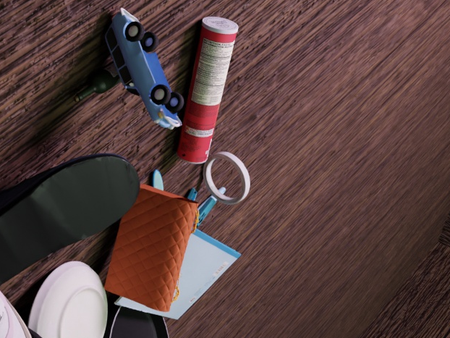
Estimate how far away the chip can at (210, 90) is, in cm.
99.4
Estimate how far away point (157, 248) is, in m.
0.992
